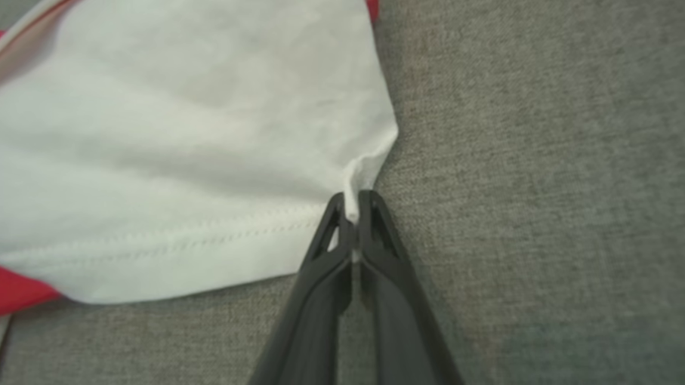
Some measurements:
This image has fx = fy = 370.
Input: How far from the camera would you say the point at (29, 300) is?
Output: 11.8 cm.
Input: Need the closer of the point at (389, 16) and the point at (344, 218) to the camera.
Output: The point at (344, 218).
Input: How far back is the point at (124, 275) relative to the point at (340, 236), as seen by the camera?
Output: 2.8 cm.
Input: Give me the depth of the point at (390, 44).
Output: 10.9 cm.
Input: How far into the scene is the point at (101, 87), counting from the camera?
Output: 12.1 cm.
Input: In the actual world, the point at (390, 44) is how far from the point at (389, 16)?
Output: 1.1 cm.
